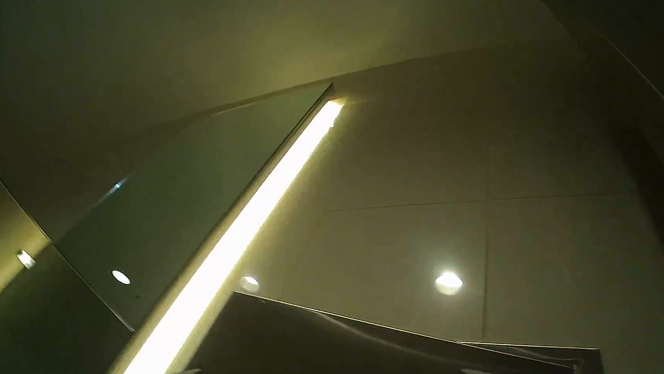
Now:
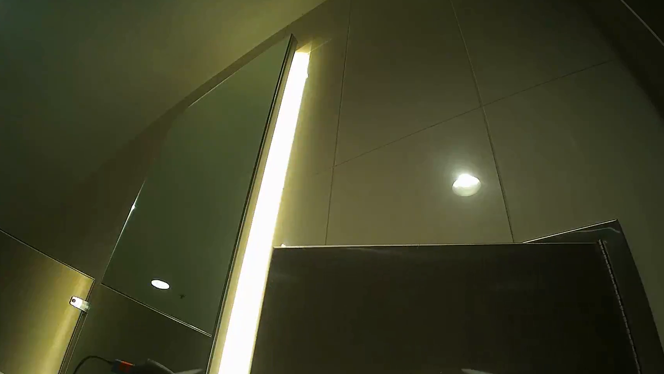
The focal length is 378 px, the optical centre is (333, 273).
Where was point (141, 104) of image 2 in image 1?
[169, 98]
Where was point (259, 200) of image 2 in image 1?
[241, 219]
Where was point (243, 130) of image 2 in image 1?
[252, 151]
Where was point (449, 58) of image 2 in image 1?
[470, 149]
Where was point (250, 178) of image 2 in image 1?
[239, 194]
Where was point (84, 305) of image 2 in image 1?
[29, 262]
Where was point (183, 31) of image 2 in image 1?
[234, 46]
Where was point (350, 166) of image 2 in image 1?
[342, 216]
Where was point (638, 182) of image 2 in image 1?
[629, 315]
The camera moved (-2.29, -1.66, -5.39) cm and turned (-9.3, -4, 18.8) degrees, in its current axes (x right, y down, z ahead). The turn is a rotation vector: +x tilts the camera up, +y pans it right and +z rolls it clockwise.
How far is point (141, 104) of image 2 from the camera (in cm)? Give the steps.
Match in image 1: (169, 98)
Lens distortion: too large to triangulate
Depth by eye ≈ 161.6 cm
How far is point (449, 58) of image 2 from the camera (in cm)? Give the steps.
Match in image 1: (470, 149)
Lens distortion: too large to triangulate
Depth by eye ≈ 73.6 cm
